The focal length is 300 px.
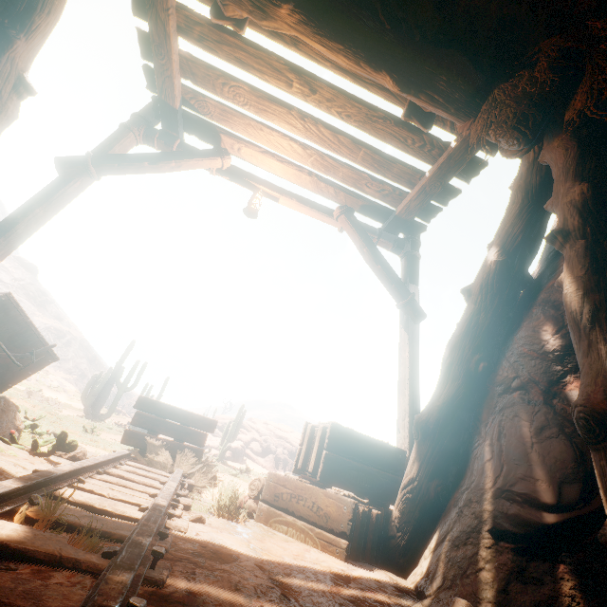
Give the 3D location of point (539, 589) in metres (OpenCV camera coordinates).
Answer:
(1.31, 1.58, 1.68)

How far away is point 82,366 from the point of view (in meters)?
45.2

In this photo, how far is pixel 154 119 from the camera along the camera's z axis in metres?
4.75

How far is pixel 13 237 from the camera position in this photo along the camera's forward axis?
3.44 m

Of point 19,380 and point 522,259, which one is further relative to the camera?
point 19,380

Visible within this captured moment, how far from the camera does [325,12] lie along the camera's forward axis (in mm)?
2617

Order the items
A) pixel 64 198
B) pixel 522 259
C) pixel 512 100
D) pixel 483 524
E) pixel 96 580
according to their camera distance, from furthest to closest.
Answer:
pixel 64 198 > pixel 522 259 > pixel 512 100 > pixel 483 524 > pixel 96 580

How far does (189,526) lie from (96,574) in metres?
1.10

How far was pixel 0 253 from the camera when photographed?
338 centimetres

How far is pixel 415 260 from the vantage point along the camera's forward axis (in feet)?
16.4

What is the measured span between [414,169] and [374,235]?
3.85ft

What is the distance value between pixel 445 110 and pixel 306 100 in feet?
5.59

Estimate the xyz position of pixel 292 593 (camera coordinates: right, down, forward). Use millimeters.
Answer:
(-60, 1603, 1679)

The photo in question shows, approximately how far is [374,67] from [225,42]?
1.88 m

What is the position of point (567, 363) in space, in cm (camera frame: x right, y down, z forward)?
(190, 43, 218)

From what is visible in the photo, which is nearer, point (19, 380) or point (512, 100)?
point (512, 100)

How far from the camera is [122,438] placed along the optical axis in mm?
4109

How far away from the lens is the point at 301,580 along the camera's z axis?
1860 millimetres

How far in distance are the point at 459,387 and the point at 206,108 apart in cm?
476

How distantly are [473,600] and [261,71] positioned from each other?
5.16 meters

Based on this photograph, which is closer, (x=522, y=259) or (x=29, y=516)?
(x=29, y=516)

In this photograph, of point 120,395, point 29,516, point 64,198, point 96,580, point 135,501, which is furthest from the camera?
point 120,395

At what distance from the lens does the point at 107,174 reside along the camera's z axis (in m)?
4.00
